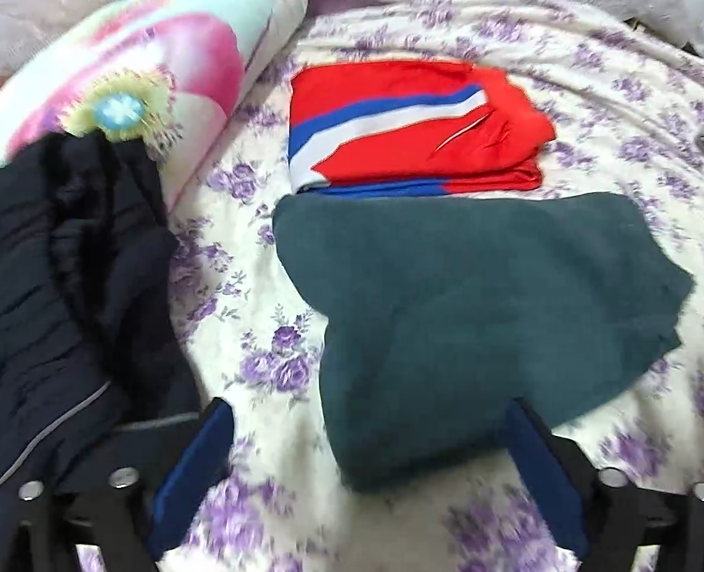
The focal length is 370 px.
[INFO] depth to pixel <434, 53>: 35.6 cm.
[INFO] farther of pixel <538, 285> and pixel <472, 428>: Pixel <538, 285>.
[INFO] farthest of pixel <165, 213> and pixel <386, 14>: Pixel <386, 14>.
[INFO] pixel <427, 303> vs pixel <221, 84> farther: Pixel <221, 84>.
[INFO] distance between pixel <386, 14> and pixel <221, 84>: 29.1 cm.
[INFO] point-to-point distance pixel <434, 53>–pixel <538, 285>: 31.1 cm.
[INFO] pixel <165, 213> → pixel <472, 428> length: 20.6 cm.
